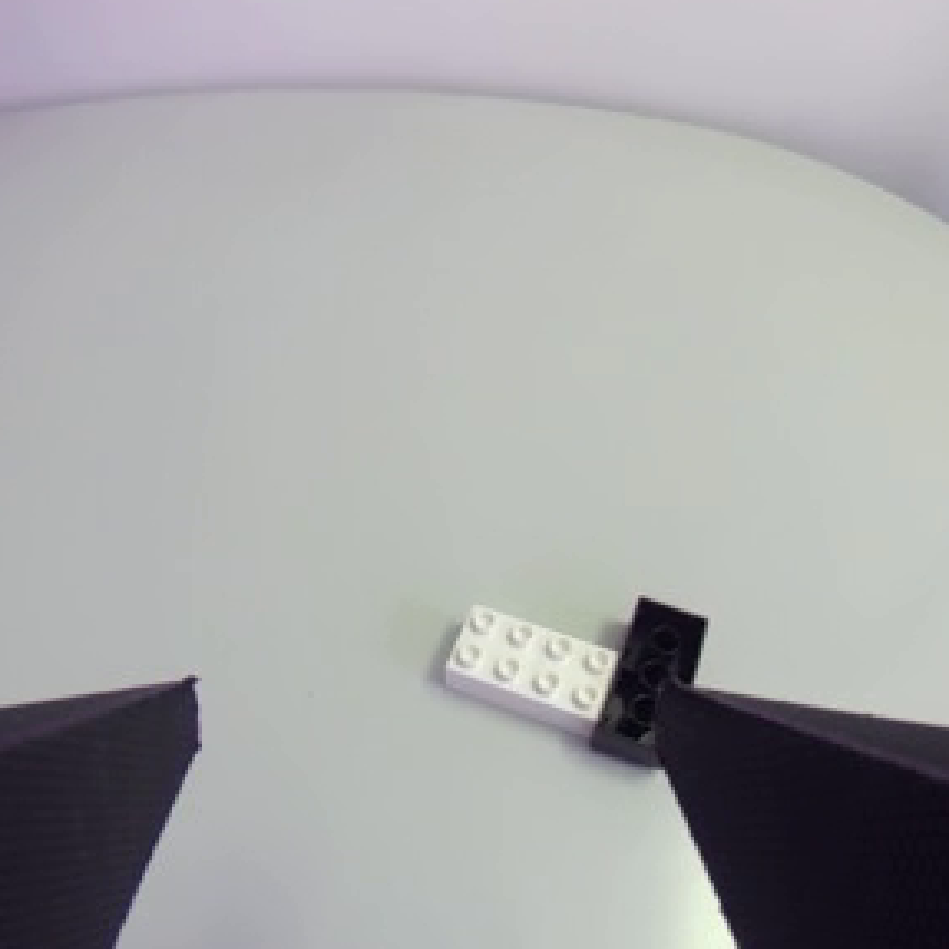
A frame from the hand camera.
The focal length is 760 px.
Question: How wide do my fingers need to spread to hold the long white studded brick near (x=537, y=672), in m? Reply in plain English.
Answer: In reality, the long white studded brick near (x=537, y=672) is 0.033m wide.

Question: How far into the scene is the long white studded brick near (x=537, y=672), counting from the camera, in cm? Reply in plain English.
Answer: The long white studded brick near (x=537, y=672) sits 28.5cm from the camera.

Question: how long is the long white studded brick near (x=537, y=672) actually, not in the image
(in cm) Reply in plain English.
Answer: The span of the long white studded brick near (x=537, y=672) along its longest direction is 6.0cm.

